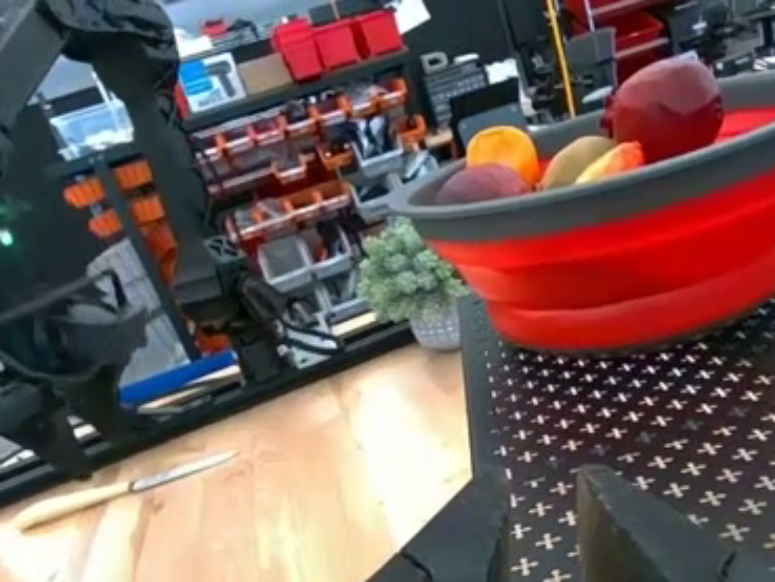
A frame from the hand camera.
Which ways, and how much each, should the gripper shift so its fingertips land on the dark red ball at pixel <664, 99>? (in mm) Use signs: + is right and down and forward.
71, -65, 219

